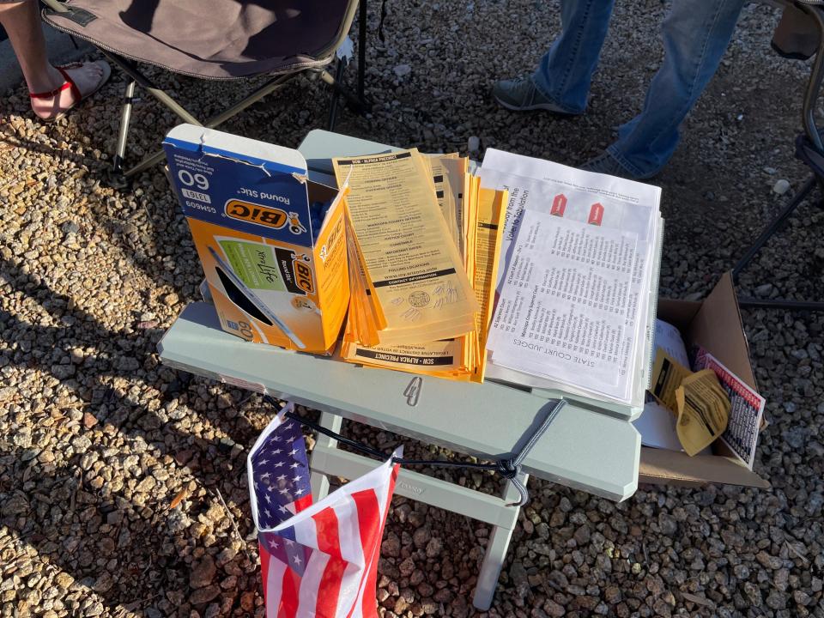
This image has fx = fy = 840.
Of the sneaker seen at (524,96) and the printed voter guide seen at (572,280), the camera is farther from the sneaker.
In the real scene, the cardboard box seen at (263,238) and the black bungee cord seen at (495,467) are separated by 30 cm, point to point.
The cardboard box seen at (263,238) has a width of 14 cm.
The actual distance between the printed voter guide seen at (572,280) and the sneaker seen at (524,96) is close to 89 cm.
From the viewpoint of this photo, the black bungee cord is 80 cm away.
